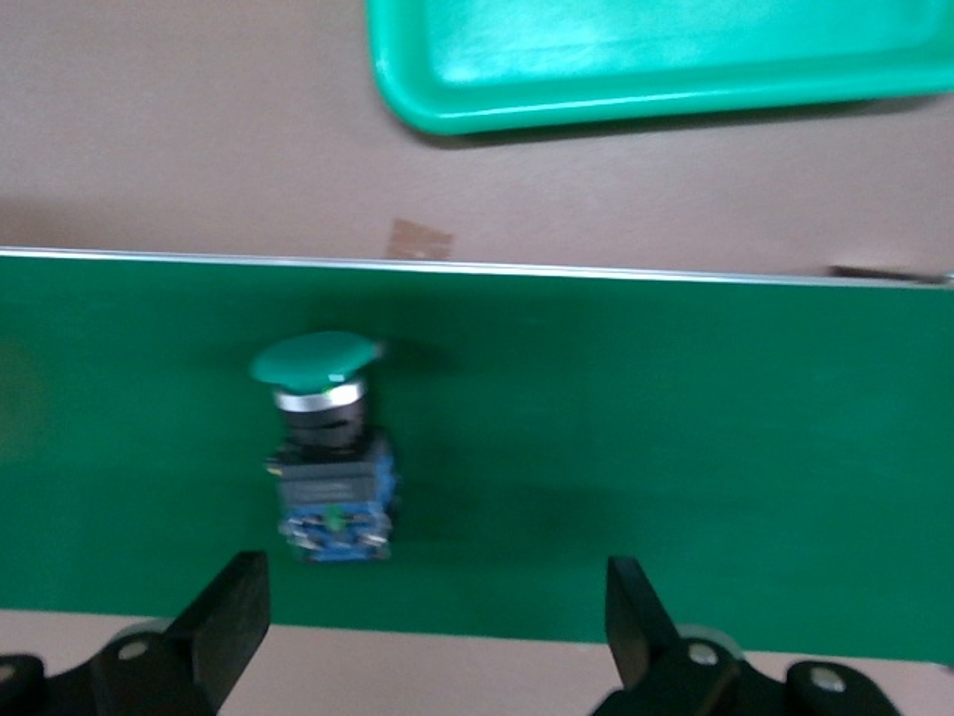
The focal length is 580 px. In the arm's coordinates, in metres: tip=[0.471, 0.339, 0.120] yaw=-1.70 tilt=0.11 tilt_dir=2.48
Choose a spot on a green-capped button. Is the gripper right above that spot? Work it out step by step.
Green-capped button: at (331, 448)
Spot straight below the gripper: (458, 489)
Gap right in the image ~ -0.039 m
Gap up in the image ~ 0.026 m
Image right, in the arm's axes = (cos(yaw), sin(yaw)) = (cos(-1.70), sin(-1.70)) = (-0.129, -0.992)
Image up, in the arm's axes = (-sin(yaw), cos(yaw)) = (0.992, -0.129)
Move = gap right * image right + gap up * image up = -0.039 * (-0.129, -0.992) + 0.026 * (0.992, -0.129) = (0.031, 0.035) m
New position = tip + move = (0.471, 0.339) + (0.031, 0.035) = (0.502, 0.374) m
Distance to move = sqrt(0.031**2 + 0.035**2) = 0.047 m
Lined up (within 0.02 m)? 0.047 >= 0.02, so no
